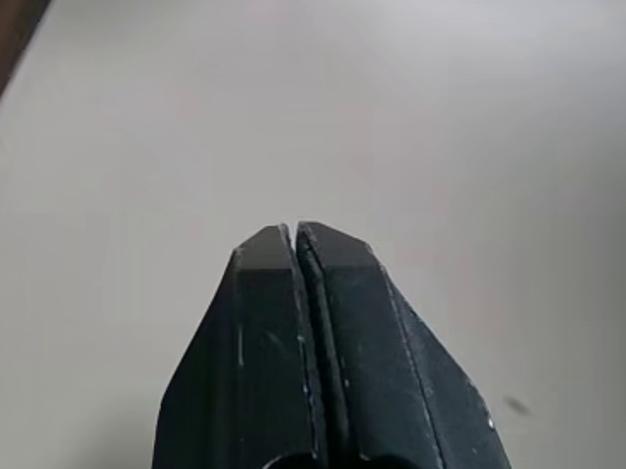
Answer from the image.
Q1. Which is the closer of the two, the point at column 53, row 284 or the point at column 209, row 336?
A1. The point at column 209, row 336

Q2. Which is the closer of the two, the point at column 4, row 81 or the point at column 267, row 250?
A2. The point at column 267, row 250

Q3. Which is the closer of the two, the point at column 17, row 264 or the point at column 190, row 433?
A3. The point at column 190, row 433

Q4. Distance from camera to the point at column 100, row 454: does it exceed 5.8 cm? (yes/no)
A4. Yes

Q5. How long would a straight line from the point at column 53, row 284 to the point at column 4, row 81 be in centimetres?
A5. About 8.1 cm

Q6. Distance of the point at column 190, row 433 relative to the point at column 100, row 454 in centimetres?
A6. About 6.8 cm

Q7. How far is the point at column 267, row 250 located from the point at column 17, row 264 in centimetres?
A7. About 9.2 cm

